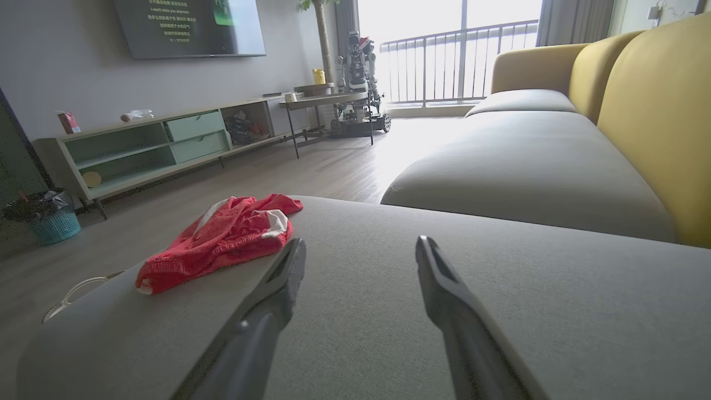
A string stretched from the spot at pixel (309,136) to the spot at pixel (273,156) would measure 0.63 m.
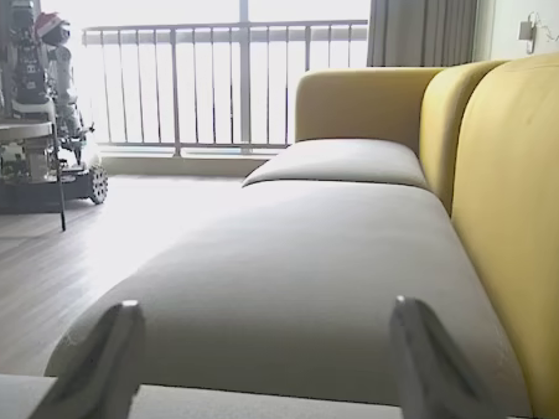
A string stretched from the spot at pixel (541,404) to the spot at pixel (332,299) would measure 0.26 m.
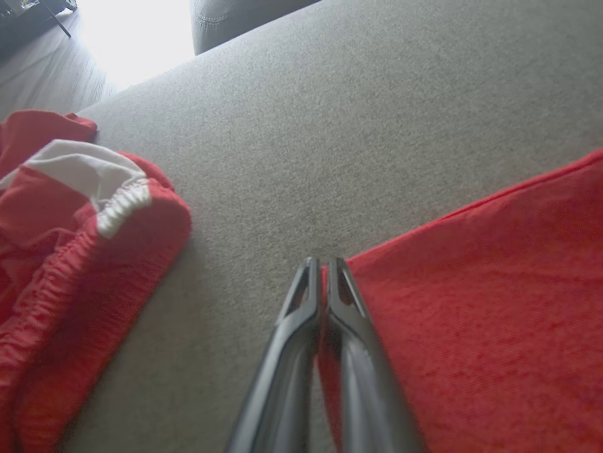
A string stretched from the spot at pixel (445,185) to the spot at pixel (166,262) would measure 0.11 m.
